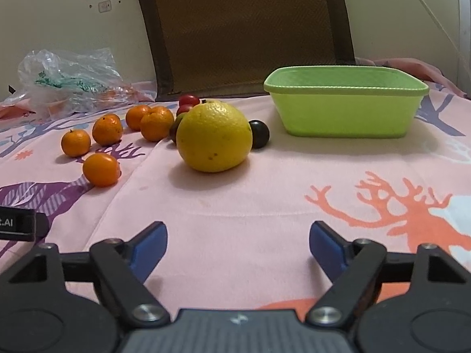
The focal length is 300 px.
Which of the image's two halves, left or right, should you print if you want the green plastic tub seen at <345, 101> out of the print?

left

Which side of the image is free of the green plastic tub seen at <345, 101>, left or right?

left

